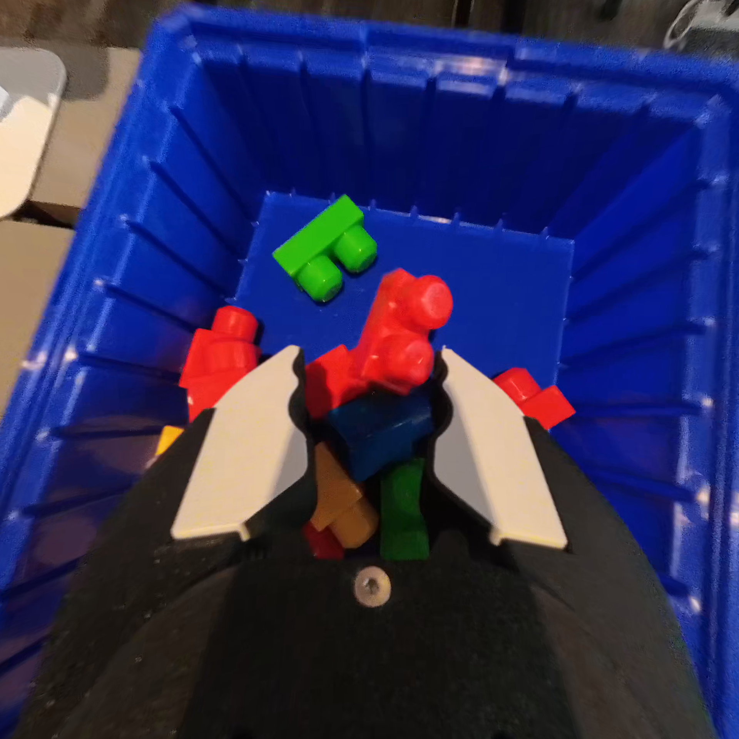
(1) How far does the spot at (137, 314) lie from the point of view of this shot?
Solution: 15.5 cm
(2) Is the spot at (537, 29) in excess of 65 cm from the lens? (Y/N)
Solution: Y
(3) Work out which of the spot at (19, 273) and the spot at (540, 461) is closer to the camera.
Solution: The spot at (540, 461)
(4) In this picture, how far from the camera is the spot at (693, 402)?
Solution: 11.7 cm
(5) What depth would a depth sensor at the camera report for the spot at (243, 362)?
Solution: 16.3 cm
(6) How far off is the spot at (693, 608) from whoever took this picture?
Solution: 10.4 cm
